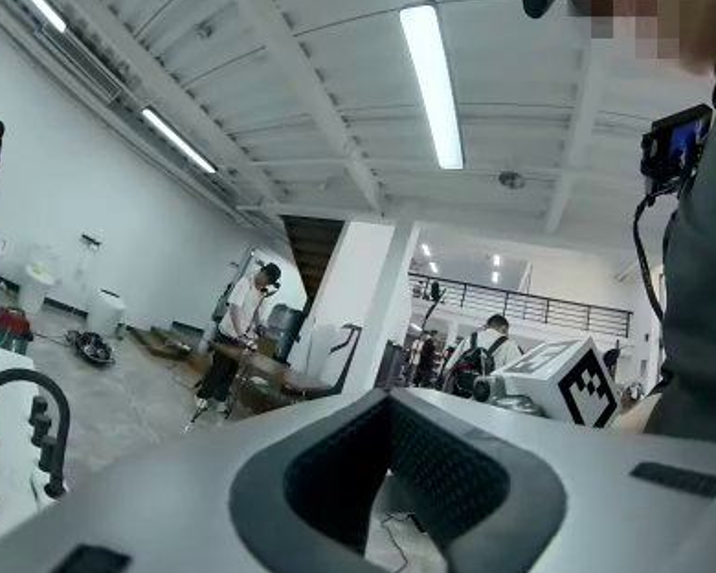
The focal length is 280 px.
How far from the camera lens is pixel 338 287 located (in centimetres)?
384.2

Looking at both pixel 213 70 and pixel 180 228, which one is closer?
pixel 213 70

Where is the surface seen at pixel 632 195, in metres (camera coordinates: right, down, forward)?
(2.477, -0.771, 1.730)

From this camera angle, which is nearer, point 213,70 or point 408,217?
point 213,70

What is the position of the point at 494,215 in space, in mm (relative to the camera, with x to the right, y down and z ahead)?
(1523, -776, 2792)

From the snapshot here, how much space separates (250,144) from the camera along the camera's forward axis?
10.525ft

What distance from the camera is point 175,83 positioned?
91.86 inches

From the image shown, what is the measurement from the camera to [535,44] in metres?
1.066

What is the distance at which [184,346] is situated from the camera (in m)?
4.122

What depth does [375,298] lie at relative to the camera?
3.064 m

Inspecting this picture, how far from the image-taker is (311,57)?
1.735m

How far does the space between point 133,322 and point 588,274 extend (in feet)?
35.922

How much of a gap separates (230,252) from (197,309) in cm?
128.2

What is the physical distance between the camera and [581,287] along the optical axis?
21.758 feet

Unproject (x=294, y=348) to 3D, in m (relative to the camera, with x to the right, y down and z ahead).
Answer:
(-1.054, 1.027, 4.584)

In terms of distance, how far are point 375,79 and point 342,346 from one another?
306.0cm

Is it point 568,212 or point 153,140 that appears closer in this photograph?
point 568,212

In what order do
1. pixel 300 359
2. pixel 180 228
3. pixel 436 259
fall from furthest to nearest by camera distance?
pixel 436 259 > pixel 180 228 > pixel 300 359

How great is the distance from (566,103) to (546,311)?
273.74 inches

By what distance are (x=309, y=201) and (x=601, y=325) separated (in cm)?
859.4

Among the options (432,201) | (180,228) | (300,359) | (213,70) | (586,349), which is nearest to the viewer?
(586,349)

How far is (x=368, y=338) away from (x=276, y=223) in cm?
306.7

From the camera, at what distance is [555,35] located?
3.126 ft
